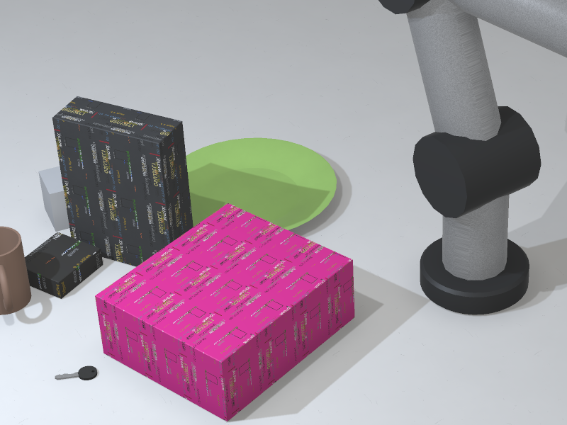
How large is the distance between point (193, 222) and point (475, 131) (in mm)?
457

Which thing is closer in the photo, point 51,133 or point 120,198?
point 120,198

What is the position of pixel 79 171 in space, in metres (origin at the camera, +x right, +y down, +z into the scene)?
(-0.264, -0.054, 2.077)

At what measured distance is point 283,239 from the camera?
2.00 m

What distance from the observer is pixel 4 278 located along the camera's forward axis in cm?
199.5

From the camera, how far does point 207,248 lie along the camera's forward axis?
199.6 centimetres

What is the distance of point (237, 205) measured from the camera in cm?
222.4

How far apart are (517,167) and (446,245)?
0.486 ft

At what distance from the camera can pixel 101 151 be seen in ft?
6.69

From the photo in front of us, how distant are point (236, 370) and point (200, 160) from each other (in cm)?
52.5

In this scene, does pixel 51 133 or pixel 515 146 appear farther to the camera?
pixel 51 133

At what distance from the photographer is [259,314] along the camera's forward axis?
6.181 feet

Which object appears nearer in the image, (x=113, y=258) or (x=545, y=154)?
(x=113, y=258)

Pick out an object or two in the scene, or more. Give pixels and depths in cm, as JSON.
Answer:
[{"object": "box", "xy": [62, 264], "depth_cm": 209.2}, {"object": "key", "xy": [81, 374], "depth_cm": 195.0}]

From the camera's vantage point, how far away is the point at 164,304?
1909mm

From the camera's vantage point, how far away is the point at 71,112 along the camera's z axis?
2.05 metres

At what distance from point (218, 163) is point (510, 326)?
534 mm

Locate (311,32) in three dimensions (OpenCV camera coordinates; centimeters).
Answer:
(4.6, -29.4, 262.4)
